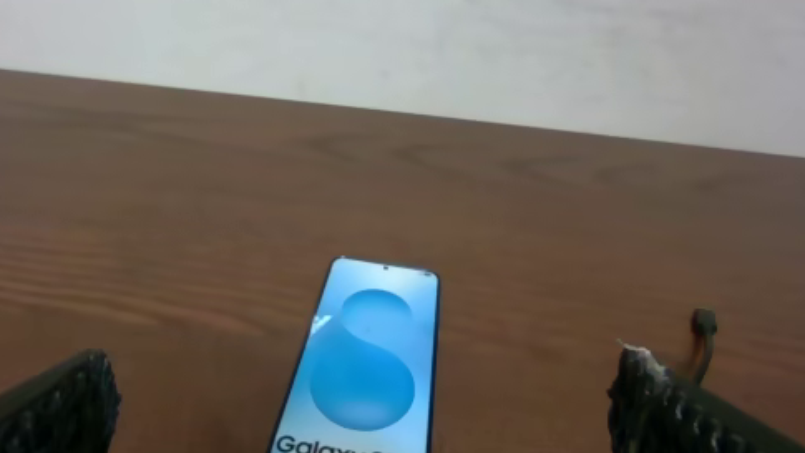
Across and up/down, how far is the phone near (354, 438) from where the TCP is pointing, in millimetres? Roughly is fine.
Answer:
left: 9, down: 142
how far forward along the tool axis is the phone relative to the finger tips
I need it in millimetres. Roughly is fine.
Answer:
107
